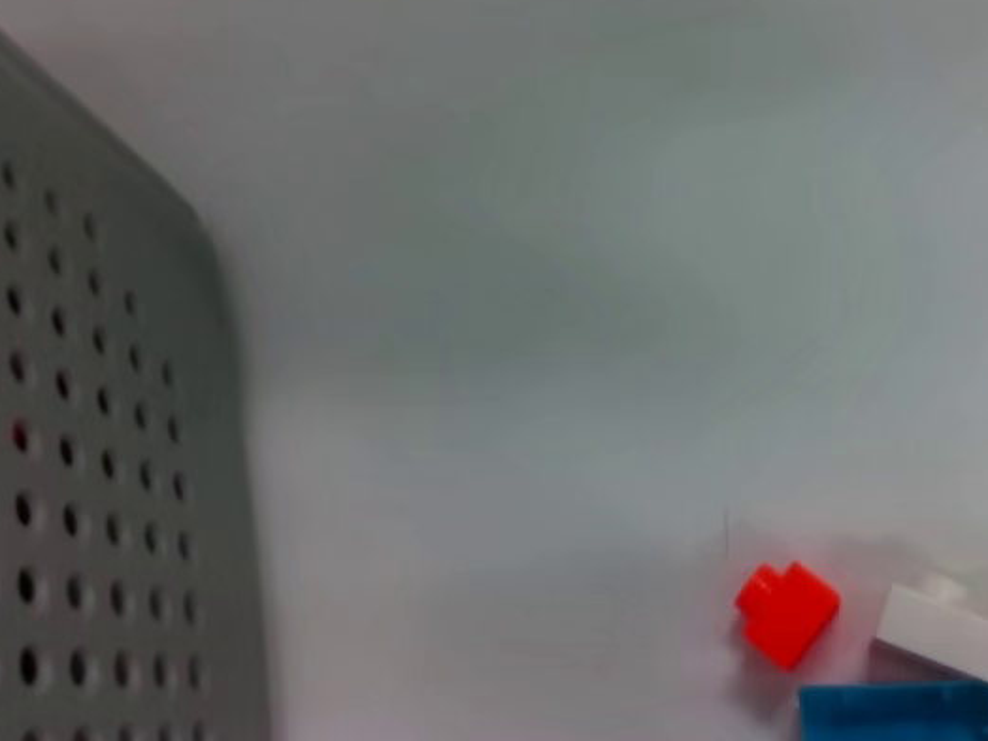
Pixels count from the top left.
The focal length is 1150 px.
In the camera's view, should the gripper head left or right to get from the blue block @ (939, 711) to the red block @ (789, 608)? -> left
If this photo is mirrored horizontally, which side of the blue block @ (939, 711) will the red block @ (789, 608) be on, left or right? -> right
